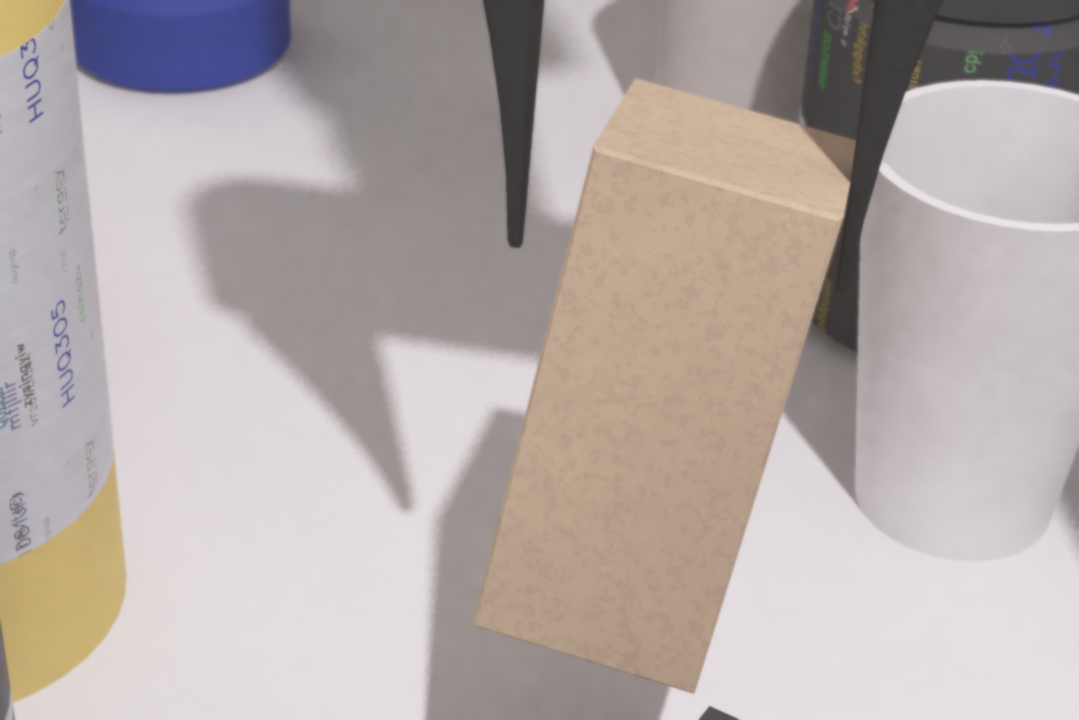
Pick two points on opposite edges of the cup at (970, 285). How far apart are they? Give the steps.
True size ~ 11.9 cm
Opposite edges: (964, 560), (975, 81)
Size in the image = sqrt((975 - 964)**2 + (560 - 81)**2) = 479 px
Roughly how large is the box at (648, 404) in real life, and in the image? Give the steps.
True size ~ 11.4 cm
Opposite edges: (572, 655), (740, 108)
Size in the image = sqrt((740 - 572)**2 + (655 - 108)**2) = 572 px
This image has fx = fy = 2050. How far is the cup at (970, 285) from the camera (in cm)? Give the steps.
Distance = focal length * true size / size in the image = 2050 * 11.9 / 479 = 50.9 cm
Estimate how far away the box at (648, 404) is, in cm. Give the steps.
Distance = focal length * true size / size in the image = 2050 * 11.4 / 572 = 40.9 cm
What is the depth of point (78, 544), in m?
0.458
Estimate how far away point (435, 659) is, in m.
0.479
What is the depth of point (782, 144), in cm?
39.8
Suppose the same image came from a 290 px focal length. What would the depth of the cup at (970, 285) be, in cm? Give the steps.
Distance = focal length * true size / size in the image = 290 * 11.9 / 479 = 7.2 cm
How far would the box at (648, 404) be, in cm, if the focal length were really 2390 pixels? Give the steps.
Distance = focal length * true size / size in the image = 2390 * 11.4 / 572 = 47.6 cm
